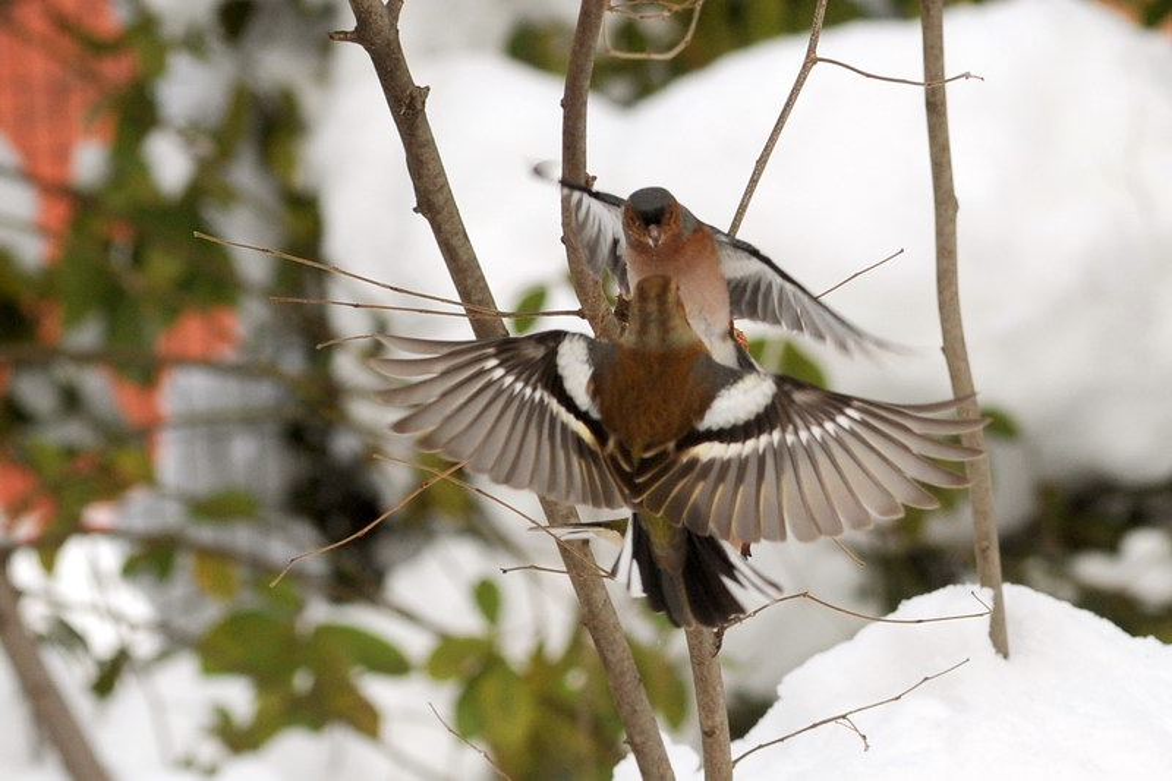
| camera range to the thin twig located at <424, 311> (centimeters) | 91 |
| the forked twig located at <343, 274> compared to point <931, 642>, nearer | forked twig located at <343, 274> |
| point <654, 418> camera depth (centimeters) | 93 |
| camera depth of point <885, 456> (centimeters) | 90 |
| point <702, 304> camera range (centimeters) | 102 |
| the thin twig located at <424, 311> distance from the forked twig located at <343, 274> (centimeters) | 4 |
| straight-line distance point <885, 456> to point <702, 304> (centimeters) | 16 |
